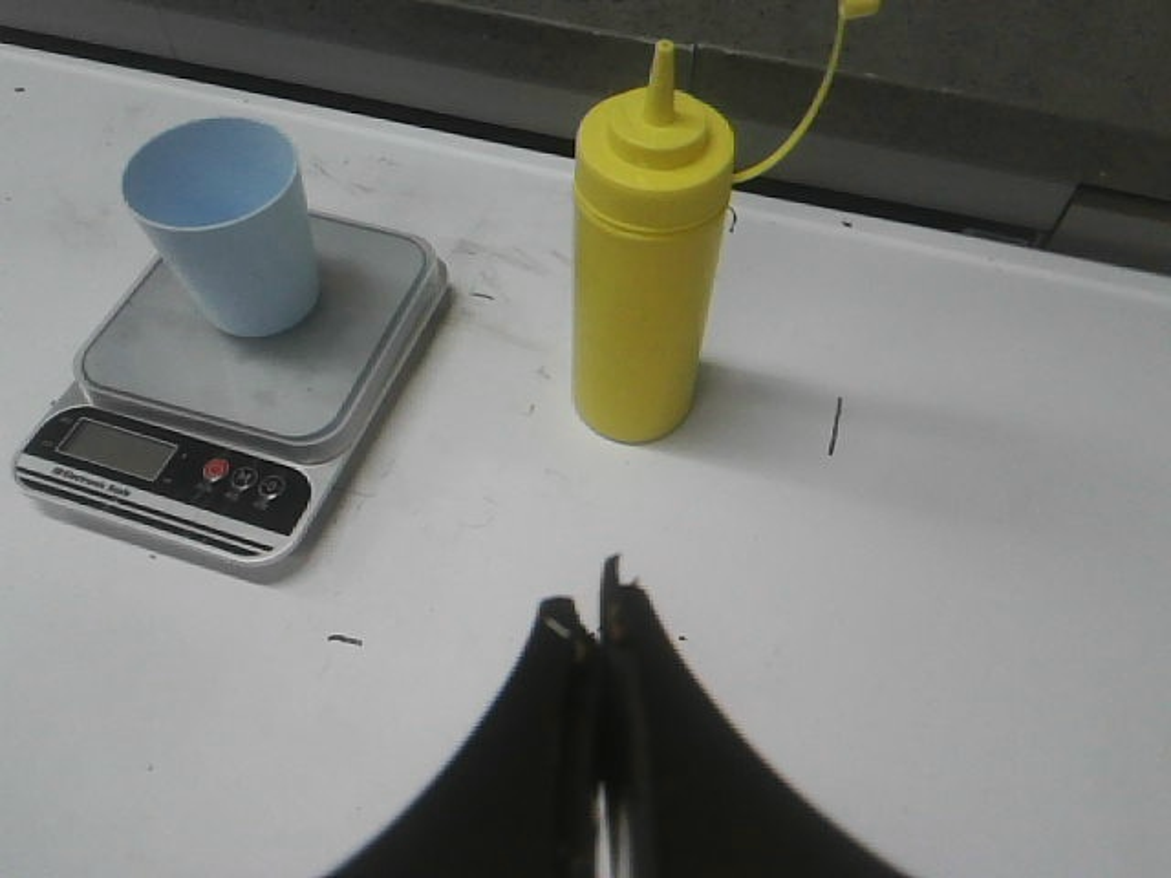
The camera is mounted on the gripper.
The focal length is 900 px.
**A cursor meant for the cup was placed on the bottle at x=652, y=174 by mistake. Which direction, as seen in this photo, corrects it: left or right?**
left

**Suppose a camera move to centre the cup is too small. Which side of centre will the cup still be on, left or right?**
left

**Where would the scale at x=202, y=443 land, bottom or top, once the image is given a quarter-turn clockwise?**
top

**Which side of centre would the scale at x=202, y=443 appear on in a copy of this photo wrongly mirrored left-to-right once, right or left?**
right

